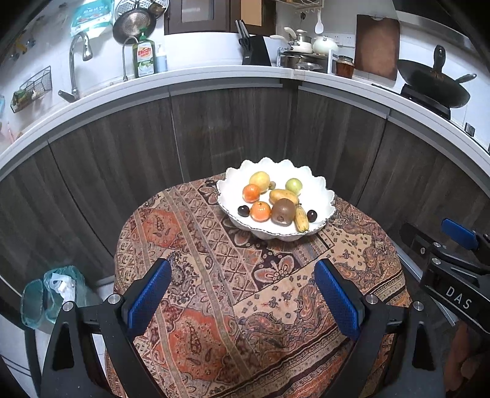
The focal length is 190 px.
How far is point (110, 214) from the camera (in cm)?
54.0
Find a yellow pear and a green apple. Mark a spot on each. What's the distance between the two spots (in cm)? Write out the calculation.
Yellow pear: pixel (259, 181), depth ≈ 48.4 cm
Green apple: pixel (294, 185), depth ≈ 48.1 cm
Gap across the image ≈ 9.2 cm
Depth gap = 48.4 − 48.1 = 0.3 cm
Straight-line distance = √(gap across the image² + depth gap²) = √(9.2² + 0.3²) = 9.2 cm
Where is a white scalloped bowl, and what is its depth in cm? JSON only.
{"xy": [323, 196], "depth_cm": 44.7}
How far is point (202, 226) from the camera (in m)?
0.431
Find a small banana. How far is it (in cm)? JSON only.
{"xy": [302, 219], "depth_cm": 39.8}
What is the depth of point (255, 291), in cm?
31.5
